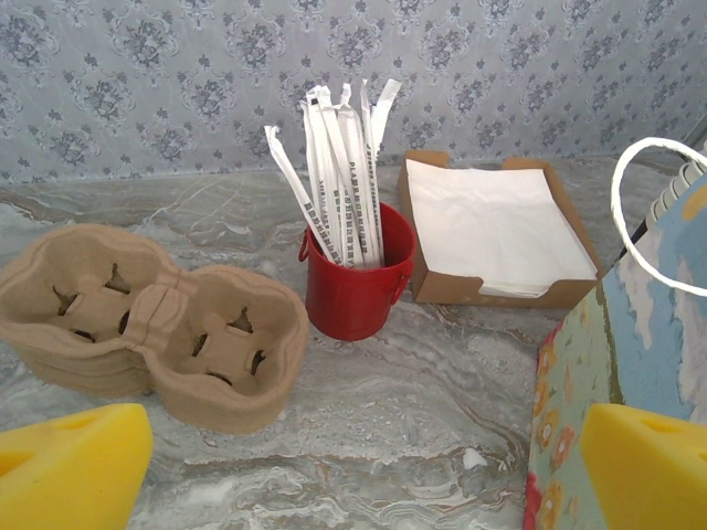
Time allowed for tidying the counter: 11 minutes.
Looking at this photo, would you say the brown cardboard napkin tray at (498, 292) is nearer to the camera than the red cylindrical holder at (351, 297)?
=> no
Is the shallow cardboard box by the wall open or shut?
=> It is open at the top.
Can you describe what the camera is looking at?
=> The view shows a grey marble-patterned surface against a wall with floral wallpaper. On it are molded brown cup carriers, a red container and a shallow brown cardboard box, with a colorful painted-looking item at the right. Yellow gripper fingers show at the lower corners.
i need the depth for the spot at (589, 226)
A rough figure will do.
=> about 0.62 m
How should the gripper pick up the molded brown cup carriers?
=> Grip the rim gently, without crushing it.
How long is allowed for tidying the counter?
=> 11 minutes
